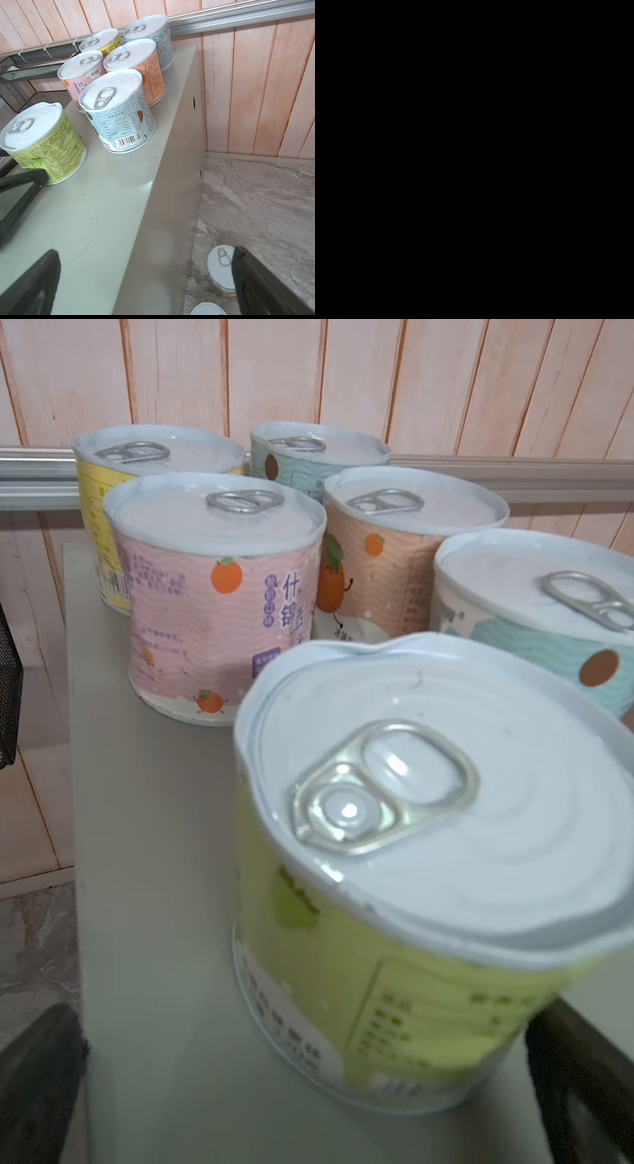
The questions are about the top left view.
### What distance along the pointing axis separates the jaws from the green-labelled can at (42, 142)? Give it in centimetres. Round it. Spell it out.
Twelve centimetres.

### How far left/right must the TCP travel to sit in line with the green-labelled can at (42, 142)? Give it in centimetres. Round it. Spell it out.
Left by ten centimetres.

